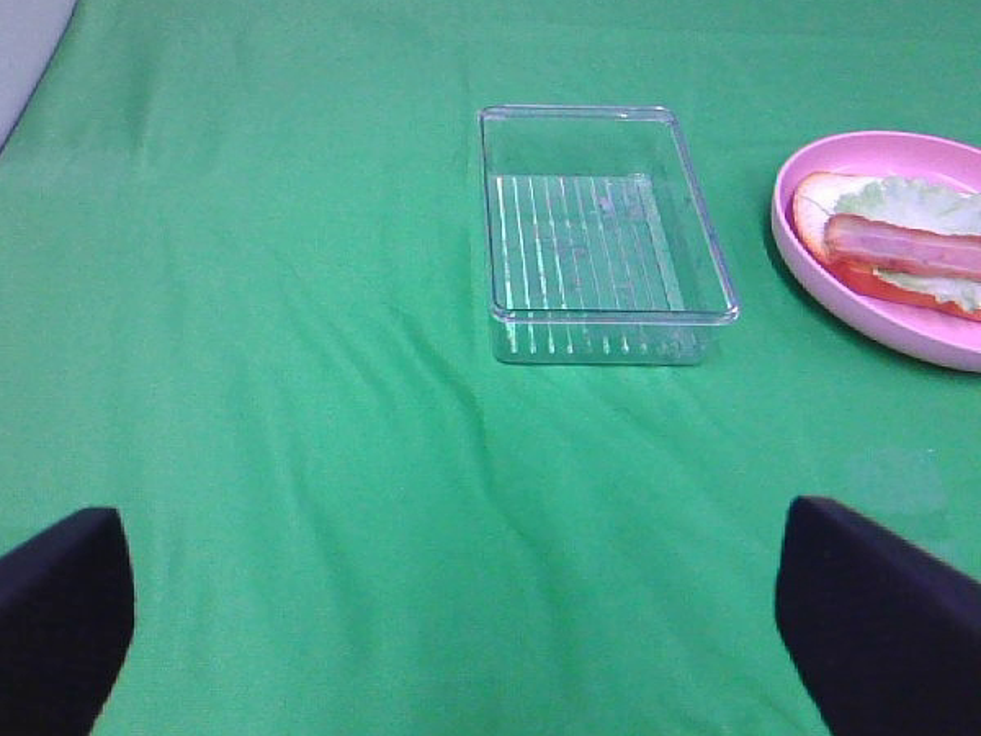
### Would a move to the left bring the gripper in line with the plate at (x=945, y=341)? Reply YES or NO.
NO

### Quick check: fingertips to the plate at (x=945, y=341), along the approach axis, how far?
12.6 inches.

